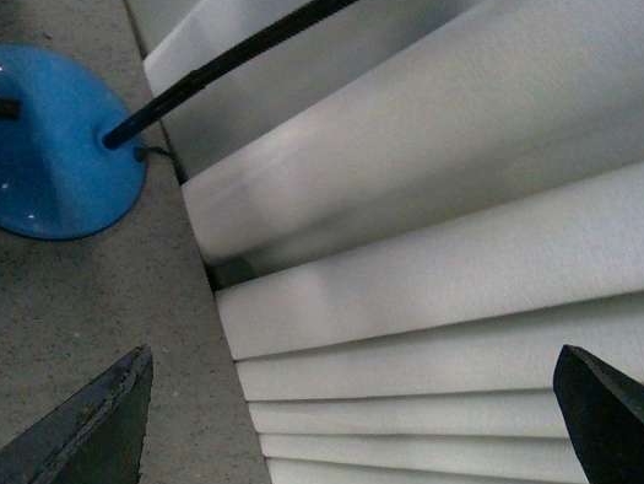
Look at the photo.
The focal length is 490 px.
In terms of distance to the camera, between the spot at 501,274 and the spot at 124,214 the larger belongs to the spot at 124,214.
The spot at 326,405 appears at a camera distance of 13.5 in.
Between the spot at 352,286 and the spot at 167,458, the distance is 7.3 in.
When the spot at 352,286 and the spot at 50,448 are compared by distance to the camera, the closer is the spot at 50,448.
The spot at 109,327 is at a depth of 13.3 in.
The distance separating the spot at 109,327 and the spot at 501,274 is roughly 10.3 in.
The spot at 167,458 lies at roughly 13.5 in from the camera.
